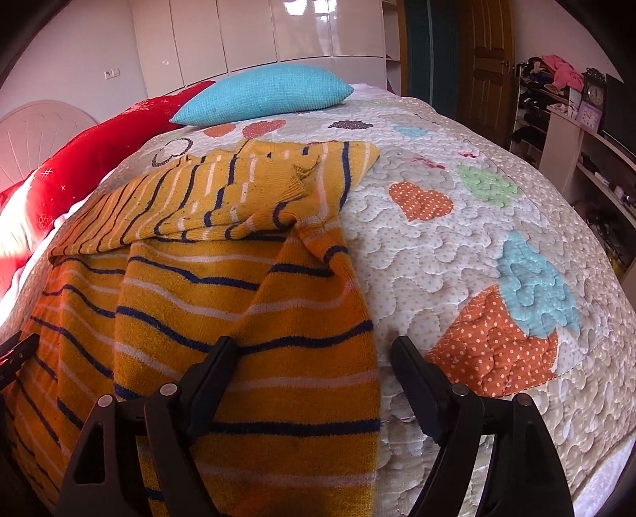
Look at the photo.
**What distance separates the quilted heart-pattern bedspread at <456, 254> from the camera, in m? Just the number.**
0.143

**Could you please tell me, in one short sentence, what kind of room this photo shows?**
It shows a bedroom.

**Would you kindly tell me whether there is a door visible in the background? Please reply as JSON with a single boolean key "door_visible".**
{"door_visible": true}

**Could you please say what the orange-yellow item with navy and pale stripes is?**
A striped piece of clothing or fabric

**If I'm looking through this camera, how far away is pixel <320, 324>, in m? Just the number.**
0.108

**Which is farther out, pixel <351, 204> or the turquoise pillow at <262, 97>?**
turquoise pillow at <262, 97>

